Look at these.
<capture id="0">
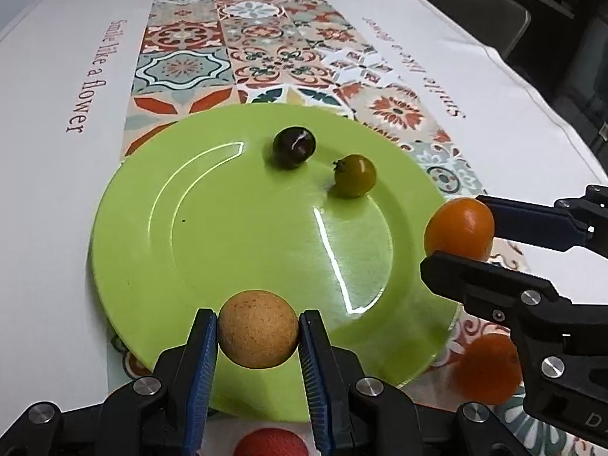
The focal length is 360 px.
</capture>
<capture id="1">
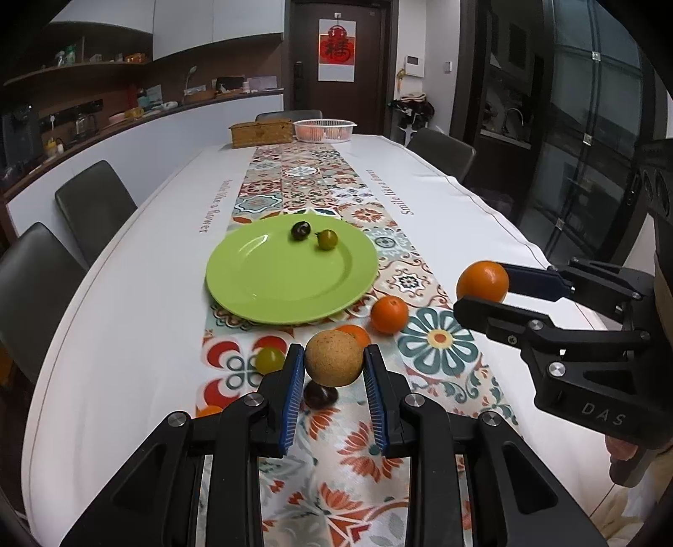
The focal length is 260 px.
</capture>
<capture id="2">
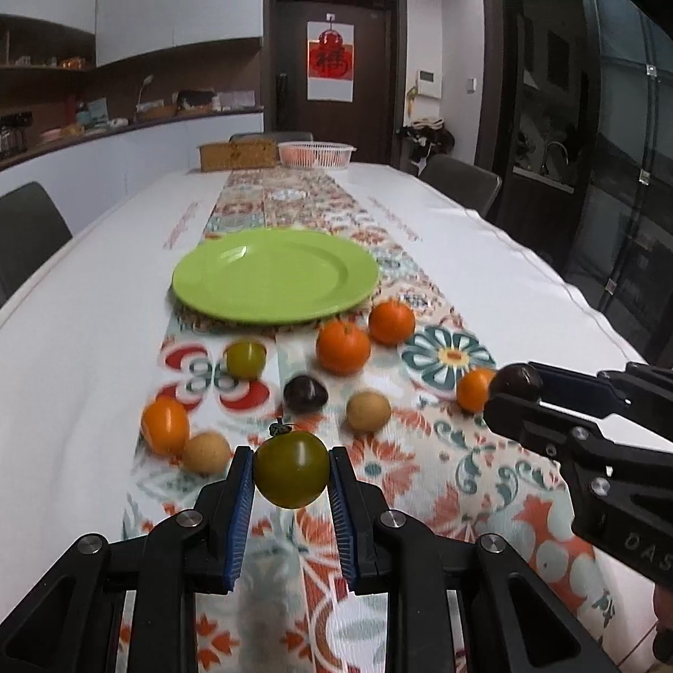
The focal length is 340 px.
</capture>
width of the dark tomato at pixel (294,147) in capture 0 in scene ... 1.3in
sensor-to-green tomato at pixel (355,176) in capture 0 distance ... 8.7in
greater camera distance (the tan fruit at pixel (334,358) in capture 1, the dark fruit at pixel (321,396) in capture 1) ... the dark fruit
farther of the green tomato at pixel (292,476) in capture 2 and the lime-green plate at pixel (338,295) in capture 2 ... the lime-green plate
